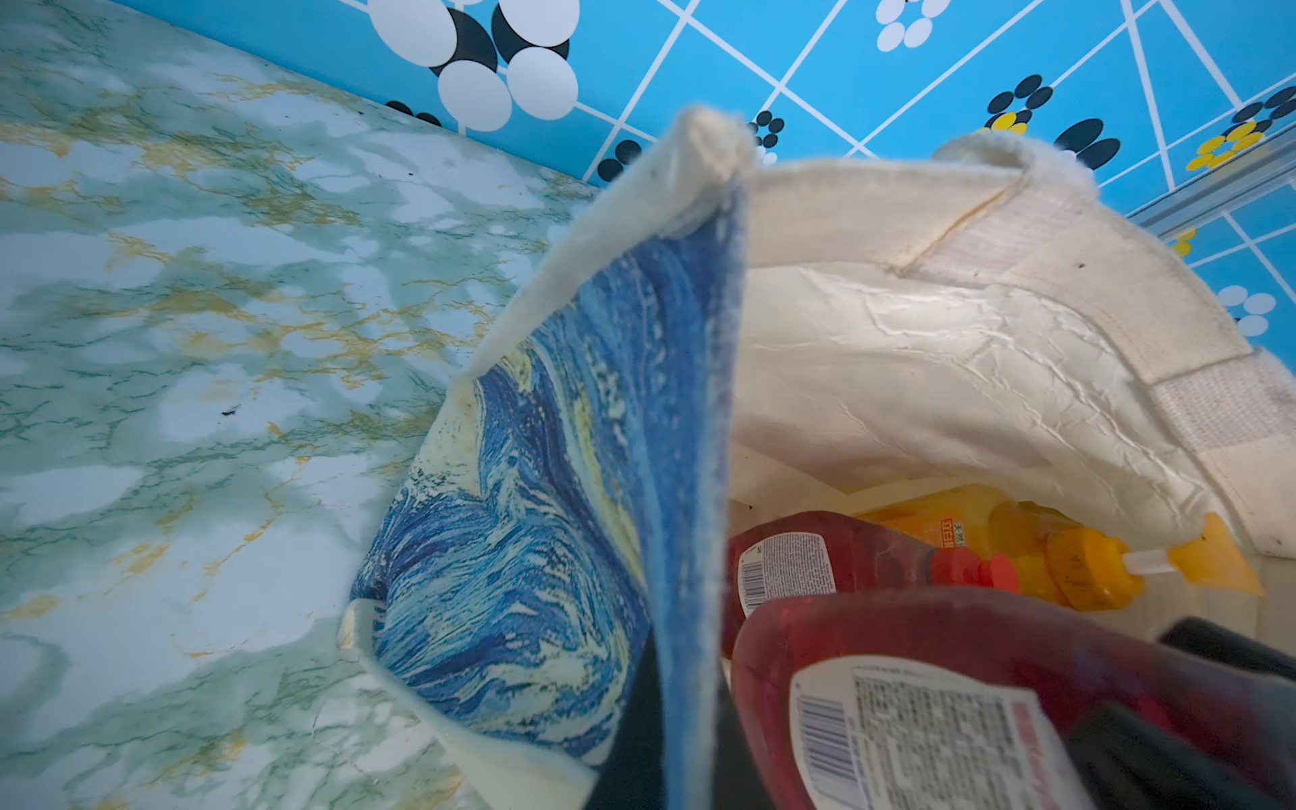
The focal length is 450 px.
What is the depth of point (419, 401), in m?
0.293
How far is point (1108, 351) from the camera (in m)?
0.169
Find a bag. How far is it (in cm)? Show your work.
Position in the image: (969, 330)
Edges: (348, 607), (1175, 255)
Span in pixels = sqrt((1175 - 348)^2 + (607 - 255)^2) = 899 px
True span: about 36.4 cm
Distance from the camera = focal length * true span / span in pixels = 450 * 36.4 / 899 = 18.2 cm
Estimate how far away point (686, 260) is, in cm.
7.2
